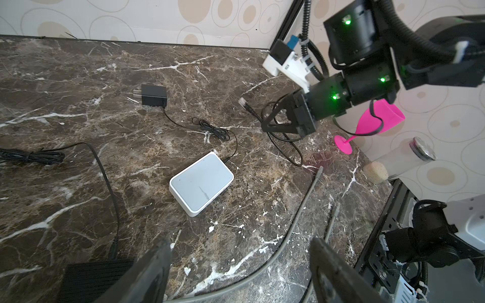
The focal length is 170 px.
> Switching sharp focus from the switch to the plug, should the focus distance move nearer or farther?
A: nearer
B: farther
B
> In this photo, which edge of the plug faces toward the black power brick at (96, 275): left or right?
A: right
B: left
B
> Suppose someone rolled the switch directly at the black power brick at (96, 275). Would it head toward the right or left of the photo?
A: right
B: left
B
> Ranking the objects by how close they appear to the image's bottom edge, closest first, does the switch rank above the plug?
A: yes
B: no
A
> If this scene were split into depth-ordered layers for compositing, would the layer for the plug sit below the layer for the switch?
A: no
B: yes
B
